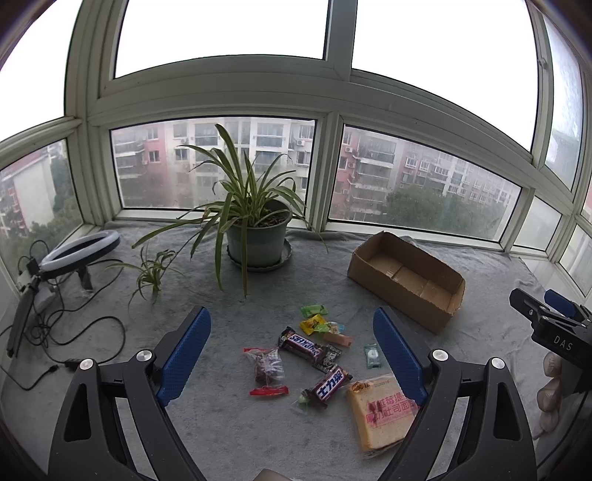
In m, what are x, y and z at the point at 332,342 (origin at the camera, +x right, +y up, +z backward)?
(0.070, -0.163, -0.359)

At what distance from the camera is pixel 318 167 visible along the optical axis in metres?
0.542

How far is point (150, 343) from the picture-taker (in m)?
0.308

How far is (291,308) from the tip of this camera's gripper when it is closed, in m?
0.299

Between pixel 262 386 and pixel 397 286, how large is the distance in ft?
0.992

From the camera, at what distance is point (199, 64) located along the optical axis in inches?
14.35

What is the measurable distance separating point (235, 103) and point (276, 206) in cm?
26.3

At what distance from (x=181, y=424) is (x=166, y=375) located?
267mm

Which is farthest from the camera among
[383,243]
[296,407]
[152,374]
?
[383,243]

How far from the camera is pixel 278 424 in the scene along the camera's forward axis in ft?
0.778

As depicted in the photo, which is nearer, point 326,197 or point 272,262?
point 272,262

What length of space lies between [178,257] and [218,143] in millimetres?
312

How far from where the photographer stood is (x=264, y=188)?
17.32 inches

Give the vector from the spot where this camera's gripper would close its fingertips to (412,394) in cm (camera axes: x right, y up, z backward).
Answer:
(4.6, -2.2, 6.7)

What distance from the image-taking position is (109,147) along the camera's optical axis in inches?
19.49

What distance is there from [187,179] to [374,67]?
0.606 metres

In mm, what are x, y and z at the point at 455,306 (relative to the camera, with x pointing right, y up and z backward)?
(347, -129, -379)

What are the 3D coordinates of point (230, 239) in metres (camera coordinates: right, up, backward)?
(-0.128, 0.014, -0.466)

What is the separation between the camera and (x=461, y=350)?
33.2cm

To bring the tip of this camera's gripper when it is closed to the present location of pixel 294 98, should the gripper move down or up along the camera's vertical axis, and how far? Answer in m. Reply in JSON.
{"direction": "up", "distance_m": 0.357}

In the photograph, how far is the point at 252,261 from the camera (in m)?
0.477

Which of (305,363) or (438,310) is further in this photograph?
(438,310)

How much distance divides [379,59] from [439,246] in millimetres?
611

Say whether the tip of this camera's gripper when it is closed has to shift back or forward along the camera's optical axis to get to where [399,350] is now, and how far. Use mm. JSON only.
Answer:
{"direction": "back", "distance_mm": 49}

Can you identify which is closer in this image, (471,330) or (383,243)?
(471,330)

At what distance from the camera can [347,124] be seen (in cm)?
49.9

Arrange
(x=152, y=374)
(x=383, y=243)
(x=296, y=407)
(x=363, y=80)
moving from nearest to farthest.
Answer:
(x=152, y=374) < (x=296, y=407) < (x=363, y=80) < (x=383, y=243)
